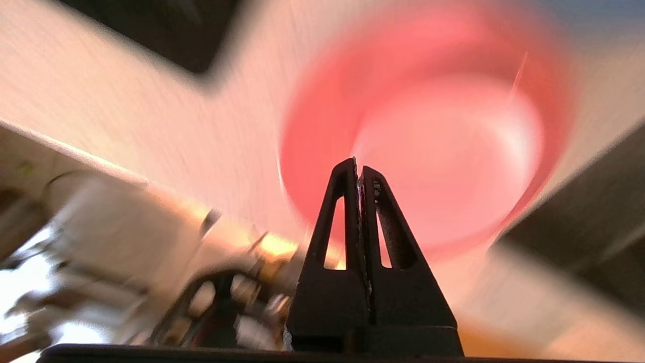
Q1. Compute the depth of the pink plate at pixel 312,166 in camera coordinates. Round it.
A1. around 10 inches

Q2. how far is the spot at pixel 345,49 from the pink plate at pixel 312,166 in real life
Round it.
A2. around 4 inches

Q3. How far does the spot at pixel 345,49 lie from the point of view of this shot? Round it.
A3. around 8 inches

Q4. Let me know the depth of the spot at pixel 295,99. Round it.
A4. around 9 inches

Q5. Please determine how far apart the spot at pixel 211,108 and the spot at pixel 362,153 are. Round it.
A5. around 5 inches

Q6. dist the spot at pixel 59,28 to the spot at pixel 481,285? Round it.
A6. around 18 inches

